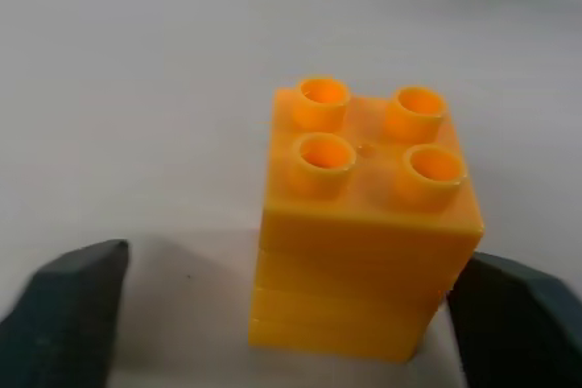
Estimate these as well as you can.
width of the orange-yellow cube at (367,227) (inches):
1.2
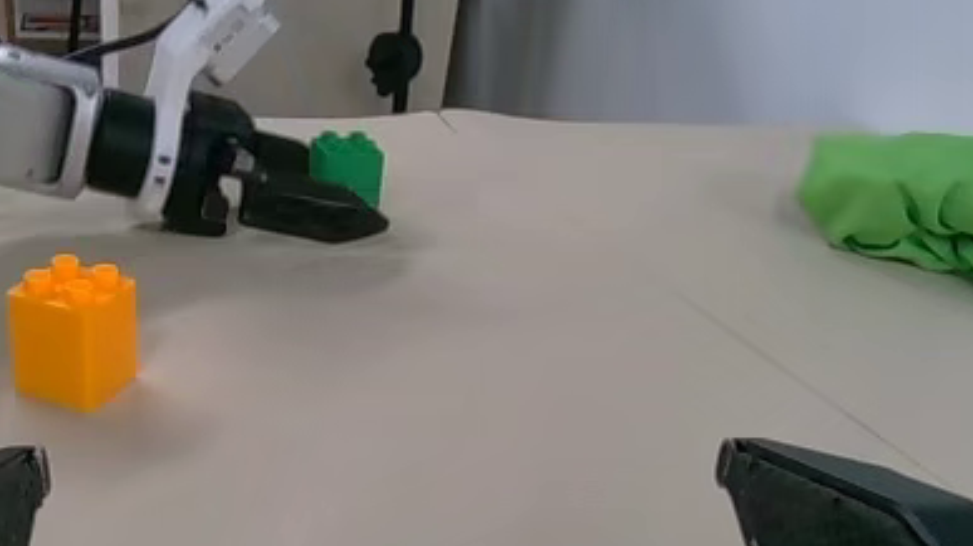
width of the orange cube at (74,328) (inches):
1.7
